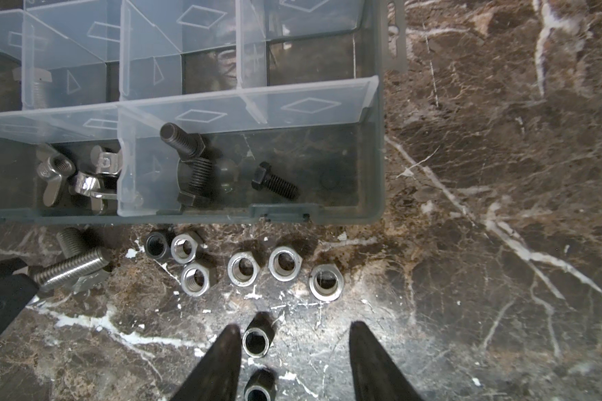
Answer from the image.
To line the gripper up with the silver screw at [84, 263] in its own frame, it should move 156 mm left and 27 mm down.
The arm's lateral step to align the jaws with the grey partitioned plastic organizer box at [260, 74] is 23 mm left.
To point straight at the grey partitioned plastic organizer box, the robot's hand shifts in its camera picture up.
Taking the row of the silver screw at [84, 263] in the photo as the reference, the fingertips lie below it.
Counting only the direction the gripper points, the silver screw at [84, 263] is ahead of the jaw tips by 76 mm.
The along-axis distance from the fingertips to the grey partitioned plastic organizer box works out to 124 mm.
